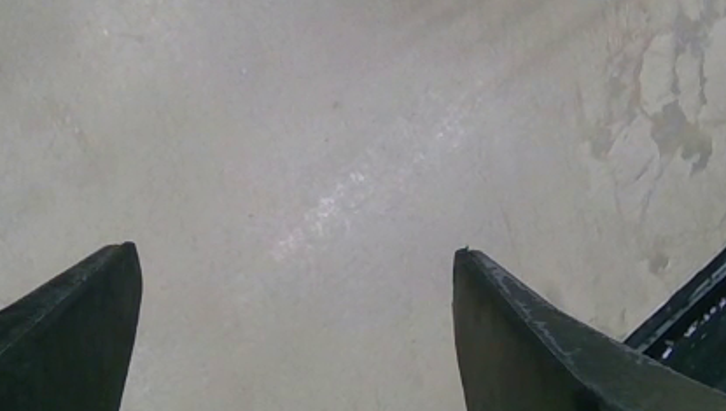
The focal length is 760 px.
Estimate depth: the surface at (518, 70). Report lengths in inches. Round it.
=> roughly 15 in
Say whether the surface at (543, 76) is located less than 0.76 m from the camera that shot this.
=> yep
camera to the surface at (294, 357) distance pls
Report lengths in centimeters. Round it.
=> roughly 35 cm
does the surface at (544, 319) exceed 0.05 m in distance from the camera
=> yep
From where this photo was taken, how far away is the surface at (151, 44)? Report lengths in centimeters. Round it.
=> roughly 30 cm
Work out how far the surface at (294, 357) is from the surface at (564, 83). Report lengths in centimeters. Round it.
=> roughly 19 cm
